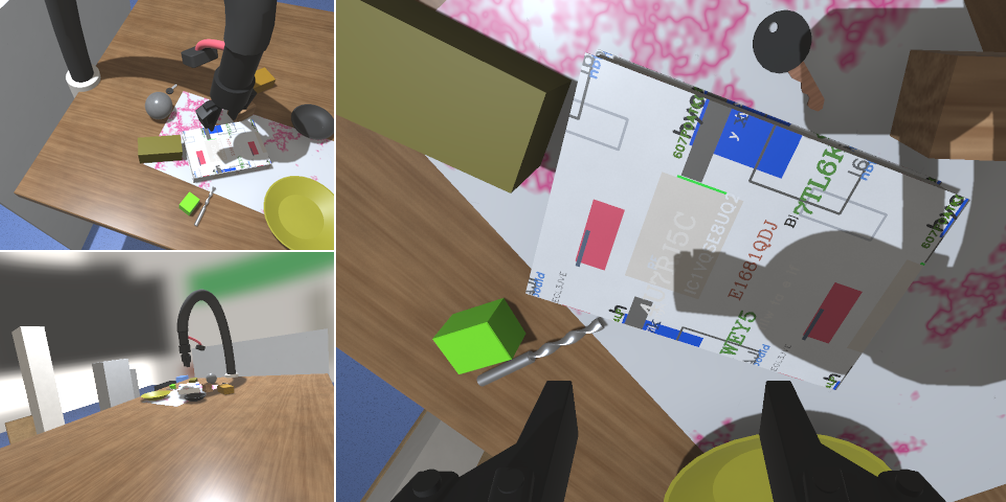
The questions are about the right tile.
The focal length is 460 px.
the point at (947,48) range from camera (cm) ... 19
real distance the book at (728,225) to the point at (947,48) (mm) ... 118
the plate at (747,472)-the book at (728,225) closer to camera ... book
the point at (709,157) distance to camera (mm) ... 192
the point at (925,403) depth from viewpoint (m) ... 0.28
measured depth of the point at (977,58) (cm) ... 16
